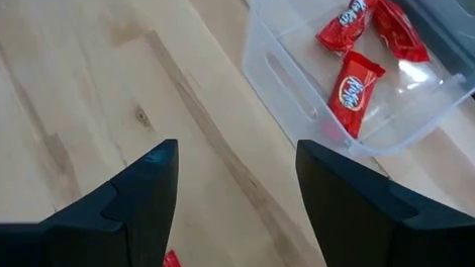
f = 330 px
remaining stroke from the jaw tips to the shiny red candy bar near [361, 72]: 17.6 cm
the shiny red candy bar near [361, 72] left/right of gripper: right
